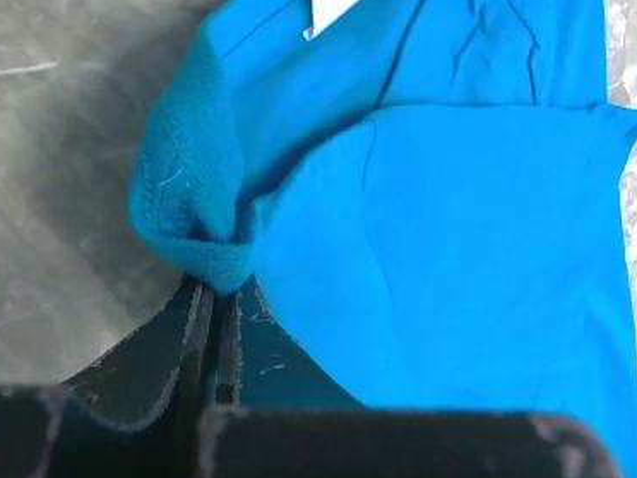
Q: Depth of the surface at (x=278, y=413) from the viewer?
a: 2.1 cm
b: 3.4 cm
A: b
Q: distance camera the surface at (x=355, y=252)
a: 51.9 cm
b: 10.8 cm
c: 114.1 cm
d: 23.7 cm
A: d
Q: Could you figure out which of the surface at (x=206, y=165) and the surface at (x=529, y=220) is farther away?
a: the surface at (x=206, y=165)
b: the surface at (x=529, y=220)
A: b
